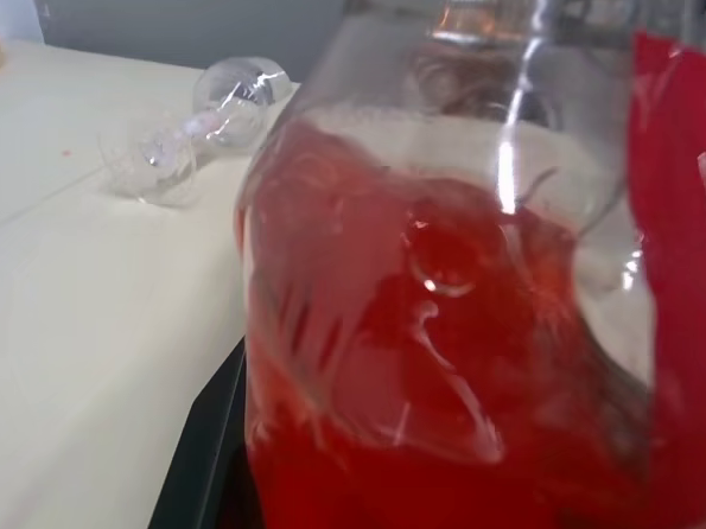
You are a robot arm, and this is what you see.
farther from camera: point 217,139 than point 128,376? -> Yes.
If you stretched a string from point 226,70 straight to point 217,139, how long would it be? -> It comes to 5.7 centimeters.
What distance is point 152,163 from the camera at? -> It's about 29.5 centimeters away.
